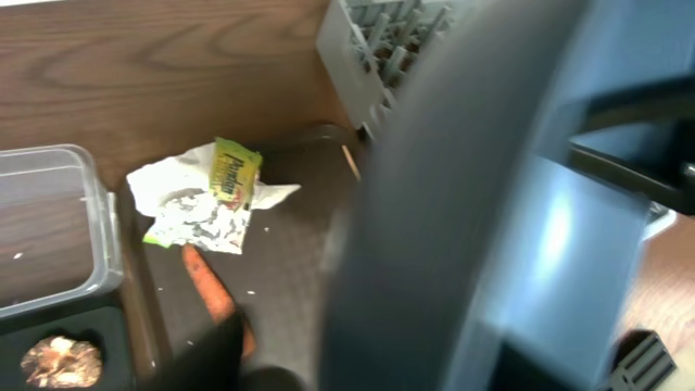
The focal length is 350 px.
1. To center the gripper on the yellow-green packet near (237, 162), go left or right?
left
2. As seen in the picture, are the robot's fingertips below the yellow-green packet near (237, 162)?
yes
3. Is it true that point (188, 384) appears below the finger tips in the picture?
yes
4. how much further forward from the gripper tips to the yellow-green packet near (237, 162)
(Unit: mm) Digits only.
279
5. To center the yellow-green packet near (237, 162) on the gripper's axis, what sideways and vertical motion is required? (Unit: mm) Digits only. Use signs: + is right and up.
(-119, -60)
